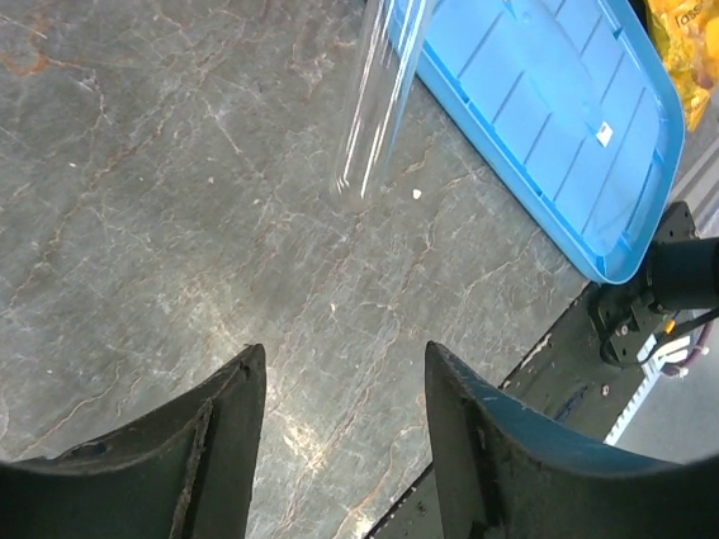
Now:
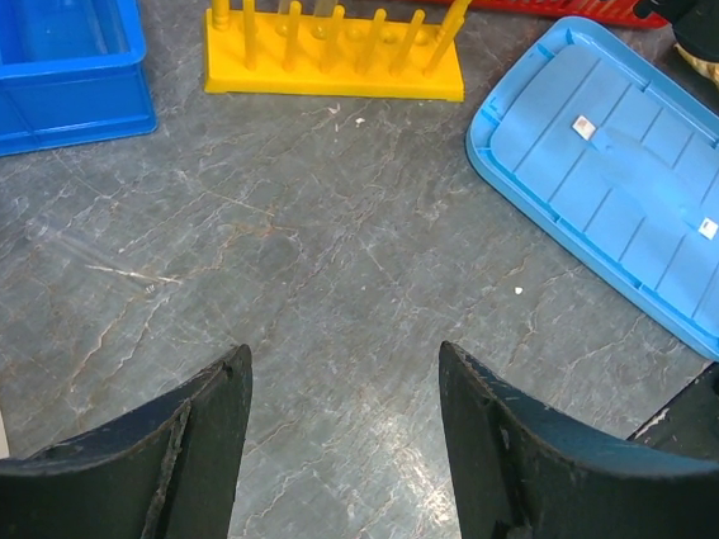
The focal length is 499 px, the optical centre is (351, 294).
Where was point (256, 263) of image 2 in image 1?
[15, 124]
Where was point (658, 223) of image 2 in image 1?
[563, 122]
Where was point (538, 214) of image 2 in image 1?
[447, 92]
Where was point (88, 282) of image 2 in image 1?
out of view
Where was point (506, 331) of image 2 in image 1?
[400, 248]
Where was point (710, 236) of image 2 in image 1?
[605, 143]
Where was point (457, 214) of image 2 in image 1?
[346, 79]
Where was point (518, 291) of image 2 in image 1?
[416, 194]
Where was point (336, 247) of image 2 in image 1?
[165, 110]
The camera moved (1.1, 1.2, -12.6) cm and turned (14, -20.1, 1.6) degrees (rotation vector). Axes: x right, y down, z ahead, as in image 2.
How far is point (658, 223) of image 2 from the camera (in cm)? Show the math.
In image 1: (563, 122)
Lens distortion: small
Without the rotation = (563, 122) rotated by (-14, 20.1, -1.6) degrees = (790, 217)
Parallax in x = 790 - 658 = 132 px
Pixels from centre = 790 - 351 = 439 px
Depth = (focal length * move right - pixels from centre * move ahead) / parallax = (499 * 1.1 - 439 * (-12.6)) / 132 = (548.9 - (-5531.4)) / 132 = 6080.3 / 132 = 46.1 cm
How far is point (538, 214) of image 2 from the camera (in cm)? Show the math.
In image 1: (447, 92)
Lens distortion: small
Without the rotation = (447, 92) rotated by (-14, 20.1, -1.6) degrees = (632, 202)
Parallax in x = 632 - 538 = 94 px
Pixels from centre = 632 - 351 = 281 px
Depth = (focal length * move right - pixels from centre * move ahead) / parallax = (499 * 1.1 - 281 * (-12.6)) / 94 = (548.9 - (-3540.6)) / 94 = 4089.5 / 94 = 43.5 cm
